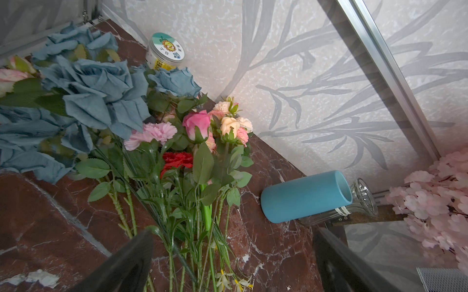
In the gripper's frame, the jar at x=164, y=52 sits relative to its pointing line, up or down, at 97mm up.
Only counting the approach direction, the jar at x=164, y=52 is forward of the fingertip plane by 361mm.
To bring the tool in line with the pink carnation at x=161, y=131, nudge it left.
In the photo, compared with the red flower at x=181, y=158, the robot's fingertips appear lower.
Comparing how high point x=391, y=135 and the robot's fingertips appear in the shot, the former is higher.
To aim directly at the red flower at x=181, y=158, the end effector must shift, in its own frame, down.
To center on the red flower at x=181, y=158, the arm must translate left.
